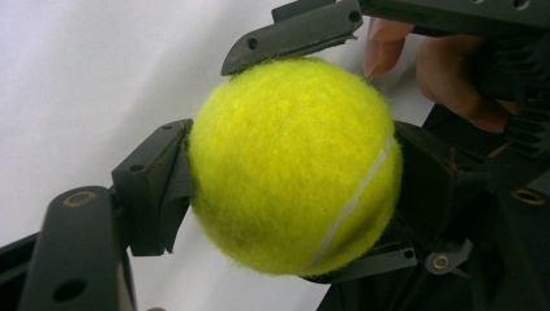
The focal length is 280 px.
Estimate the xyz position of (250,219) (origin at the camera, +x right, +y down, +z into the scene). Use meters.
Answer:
(-0.006, 0.015, 0.065)

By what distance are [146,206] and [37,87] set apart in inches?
4.56

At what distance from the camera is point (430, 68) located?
0.431 feet

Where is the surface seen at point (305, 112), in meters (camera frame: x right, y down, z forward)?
(0.007, -0.010, 0.064)

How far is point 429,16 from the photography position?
0.253 ft

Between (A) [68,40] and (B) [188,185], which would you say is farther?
(A) [68,40]

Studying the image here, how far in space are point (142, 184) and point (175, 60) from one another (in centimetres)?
10.3

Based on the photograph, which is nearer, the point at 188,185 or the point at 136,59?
the point at 188,185

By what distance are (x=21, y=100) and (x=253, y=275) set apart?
0.512ft

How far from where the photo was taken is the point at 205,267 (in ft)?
0.564

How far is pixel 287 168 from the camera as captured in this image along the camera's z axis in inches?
2.44

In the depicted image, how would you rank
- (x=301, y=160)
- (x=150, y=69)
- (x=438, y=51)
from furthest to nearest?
1. (x=150, y=69)
2. (x=438, y=51)
3. (x=301, y=160)

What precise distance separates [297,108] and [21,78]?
5.69 inches

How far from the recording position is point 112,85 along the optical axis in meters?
0.143

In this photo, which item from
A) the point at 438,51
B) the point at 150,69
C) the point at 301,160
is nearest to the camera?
the point at 301,160

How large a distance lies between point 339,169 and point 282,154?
1.3 centimetres

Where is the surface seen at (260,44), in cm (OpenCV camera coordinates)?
(-0.4, -3.2, 8.2)

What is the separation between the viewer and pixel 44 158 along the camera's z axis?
0.461 feet

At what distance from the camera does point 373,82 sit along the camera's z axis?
180 millimetres

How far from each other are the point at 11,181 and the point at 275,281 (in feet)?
0.511

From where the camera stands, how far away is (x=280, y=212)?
0.063m

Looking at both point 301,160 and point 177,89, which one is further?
point 177,89

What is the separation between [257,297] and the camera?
7.24 inches
